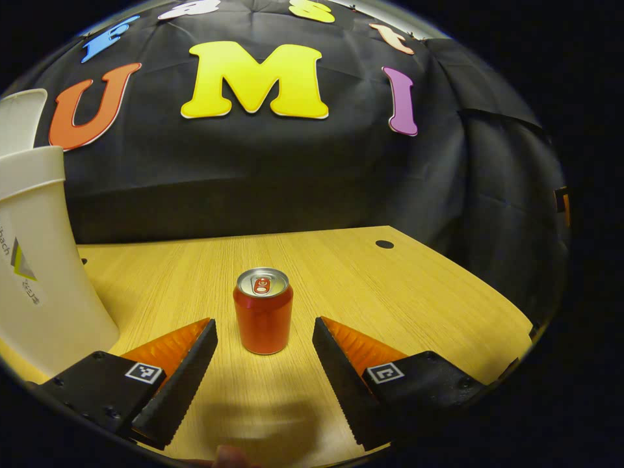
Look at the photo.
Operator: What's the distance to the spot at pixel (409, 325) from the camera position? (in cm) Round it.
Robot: About 25 cm.
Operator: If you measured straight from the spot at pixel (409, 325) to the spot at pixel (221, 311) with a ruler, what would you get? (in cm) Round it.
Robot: About 28 cm.
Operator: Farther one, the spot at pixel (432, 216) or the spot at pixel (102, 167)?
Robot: The spot at pixel (432, 216).
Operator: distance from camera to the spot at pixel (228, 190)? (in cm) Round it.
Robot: About 44 cm.
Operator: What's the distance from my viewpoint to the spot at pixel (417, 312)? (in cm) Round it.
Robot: About 28 cm.
